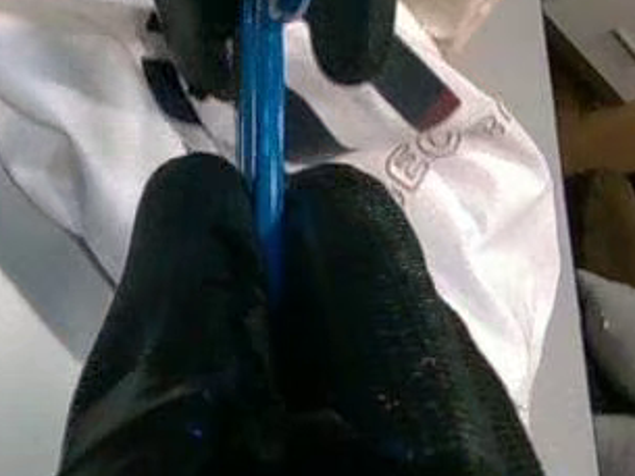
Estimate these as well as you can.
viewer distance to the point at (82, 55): 279 mm.
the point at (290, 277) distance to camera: 79 mm.
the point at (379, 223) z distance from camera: 81 mm.
